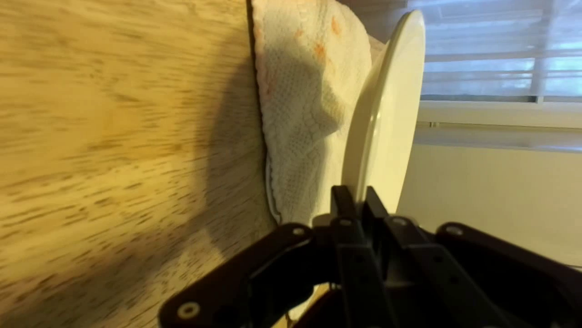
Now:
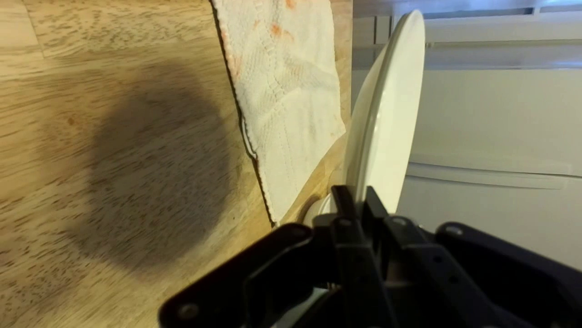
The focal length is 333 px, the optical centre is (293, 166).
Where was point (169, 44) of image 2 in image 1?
[175, 13]
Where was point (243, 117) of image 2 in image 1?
[269, 158]
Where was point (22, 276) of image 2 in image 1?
out of view
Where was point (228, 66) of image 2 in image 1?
[257, 79]
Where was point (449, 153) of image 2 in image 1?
hidden
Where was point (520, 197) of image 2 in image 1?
hidden
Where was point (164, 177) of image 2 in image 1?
[129, 243]
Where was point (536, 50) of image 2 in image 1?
[540, 137]
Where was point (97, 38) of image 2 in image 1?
out of view
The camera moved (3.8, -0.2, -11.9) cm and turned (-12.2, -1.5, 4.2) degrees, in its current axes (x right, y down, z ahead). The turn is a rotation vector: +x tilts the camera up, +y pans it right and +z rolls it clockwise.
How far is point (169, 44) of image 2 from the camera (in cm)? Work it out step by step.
In image 1: (175, 13)
Lens distortion: small
Corrected for the turn = (175, 13) rotated by (12.2, 1.5, -4.2) degrees = (155, -71)
Disparity in y = -71 - 44 = -115 px
Pixels from centre = -71 - 166 = -237 px
Depth = (focal length * move down - pixels from centre * move ahead) / disparity = (333 * (-0.2) - (-237) * (-11.9)) / (-115) = (-66.6 - 2820.3) / (-115) = -2886.9 / (-115) = 25.1 cm
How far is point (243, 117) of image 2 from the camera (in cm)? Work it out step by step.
In image 1: (269, 158)
Lens distortion: small
Corrected for the turn = (269, 158) rotated by (12.2, 1.5, -4.2) degrees = (274, 87)
Disparity in x = 274 - 243 = 31 px
Pixels from centre = 274 - 293 = -19 px
Depth = (focal length * move right - pixels from centre * move ahead) / disparity = (333 * 3.8 - (-19) * (-11.9)) / 31 = (1265.4 - 226.1) / 31 = 1039.3 / 31 = 33.5 cm
